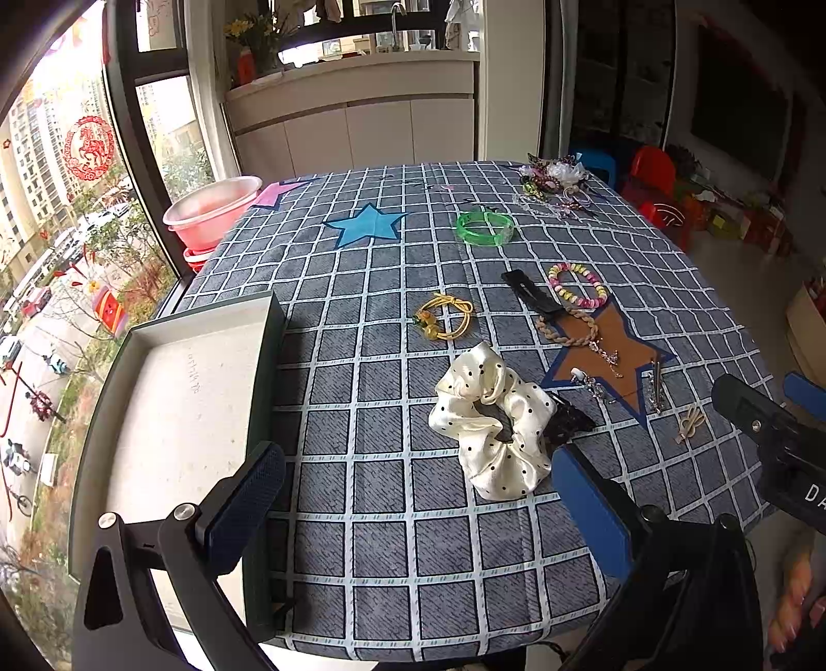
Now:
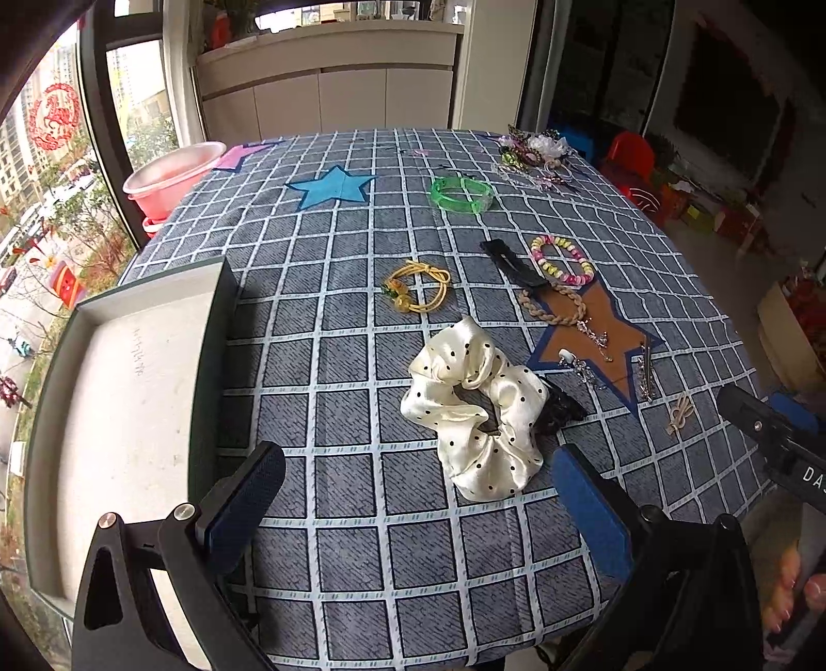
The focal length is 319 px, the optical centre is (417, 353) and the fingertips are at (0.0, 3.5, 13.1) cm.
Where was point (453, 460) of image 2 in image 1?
[470, 464]
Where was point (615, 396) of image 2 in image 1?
[624, 409]
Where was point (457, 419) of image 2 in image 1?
[474, 429]
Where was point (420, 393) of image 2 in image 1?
[444, 407]
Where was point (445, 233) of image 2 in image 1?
[470, 266]
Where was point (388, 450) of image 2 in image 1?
[418, 457]
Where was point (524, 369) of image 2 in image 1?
[533, 386]
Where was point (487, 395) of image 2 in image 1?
[503, 409]
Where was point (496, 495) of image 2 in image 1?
[509, 495]
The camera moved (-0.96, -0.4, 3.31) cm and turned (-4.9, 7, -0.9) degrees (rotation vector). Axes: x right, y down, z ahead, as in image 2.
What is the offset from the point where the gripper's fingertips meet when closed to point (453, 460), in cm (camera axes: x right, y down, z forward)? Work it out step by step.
In image 1: (470, 464)
Lens distortion: small
Corrected for the turn = (470, 464) rotated by (4.9, -7, 0.9) degrees = (428, 434)
Disparity in y = 434 - 460 = -26 px
Pixels from centre = 434 - 353 = 81 px
Depth = (focal length * move down - pixels from centre * move ahead) / disparity = (319 * (-0.4) - 81 * 3.31) / (-26) = (-127.6 - 268.11) / (-26) = -395.71 / (-26) = 15.2 cm
Right of the camera ~ 1.8 cm
Down from the camera ~ 5.4 cm
From the fingertips = (right, down, depth) - fingertips = (1.8, 5.4, 15.2) - (0.0, 3.5, 13.1) = (1.8, 1.9, 2.1) cm
Is that point where the fingertips would close? no
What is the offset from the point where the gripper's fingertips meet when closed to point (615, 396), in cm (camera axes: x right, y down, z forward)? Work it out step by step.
In image 1: (624, 409)
Lens distortion: too large to triangulate
Depth ~ 20.7 cm
Right of the camera ~ 15.0 cm
Down from the camera ~ 3.3 cm
From the fingertips = (right, down, depth) - fingertips = (15.0, 3.3, 20.7) - (0.0, 3.5, 13.1) = (15.0, -0.2, 7.6) cm
Is that point where the fingertips would close? no
